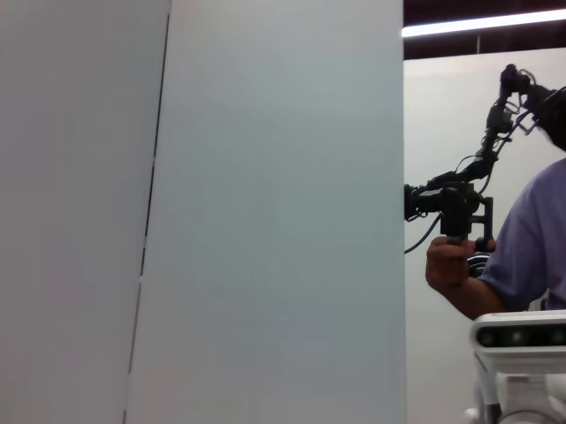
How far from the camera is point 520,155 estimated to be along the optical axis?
2.561 metres

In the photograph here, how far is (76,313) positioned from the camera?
0.664 meters

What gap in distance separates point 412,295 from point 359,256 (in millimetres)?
1716

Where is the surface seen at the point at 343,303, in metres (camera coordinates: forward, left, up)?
(0.783, -0.097, -0.130)

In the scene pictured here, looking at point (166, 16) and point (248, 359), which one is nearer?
point (248, 359)

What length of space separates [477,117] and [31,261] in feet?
7.876

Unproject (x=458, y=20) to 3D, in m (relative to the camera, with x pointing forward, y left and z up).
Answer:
(3.276, -1.093, 1.170)

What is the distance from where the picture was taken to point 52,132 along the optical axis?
0.612m

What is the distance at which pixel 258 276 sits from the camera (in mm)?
809

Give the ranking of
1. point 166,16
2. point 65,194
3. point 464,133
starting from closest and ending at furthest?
point 65,194 < point 166,16 < point 464,133

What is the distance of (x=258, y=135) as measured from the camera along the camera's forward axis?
2.796 ft

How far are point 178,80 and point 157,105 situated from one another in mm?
54

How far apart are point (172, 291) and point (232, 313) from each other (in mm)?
100

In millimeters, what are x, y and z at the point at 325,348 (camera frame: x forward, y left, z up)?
(771, -69, -192)

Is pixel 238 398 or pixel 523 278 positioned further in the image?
pixel 523 278

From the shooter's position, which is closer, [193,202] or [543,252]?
[193,202]

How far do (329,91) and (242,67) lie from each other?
0.487ft

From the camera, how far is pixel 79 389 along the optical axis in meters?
0.672

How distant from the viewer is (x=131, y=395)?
0.794 m

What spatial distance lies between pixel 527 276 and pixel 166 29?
0.782 m

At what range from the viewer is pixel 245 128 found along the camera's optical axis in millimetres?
858

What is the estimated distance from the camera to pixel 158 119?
883mm

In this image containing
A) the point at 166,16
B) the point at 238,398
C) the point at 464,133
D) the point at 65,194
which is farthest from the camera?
the point at 464,133
